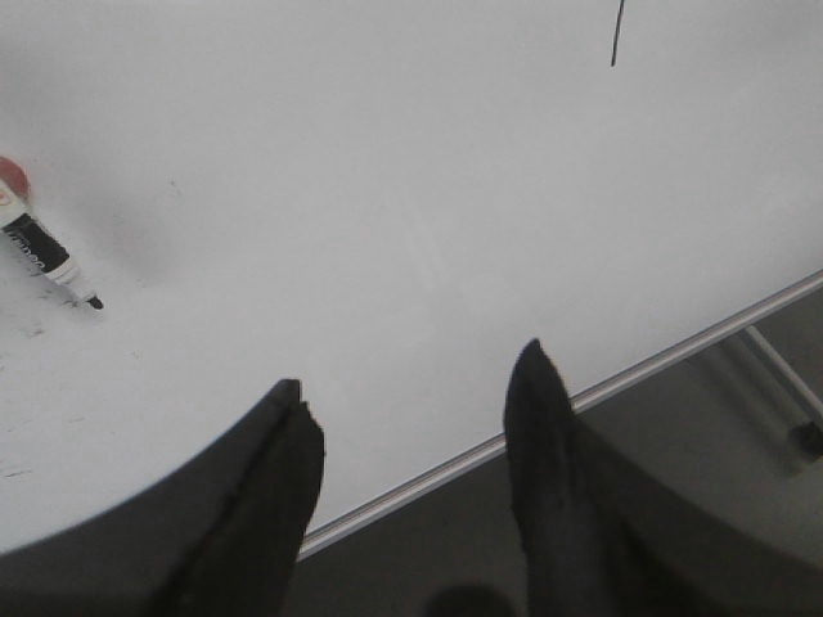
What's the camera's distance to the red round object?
28.9 cm

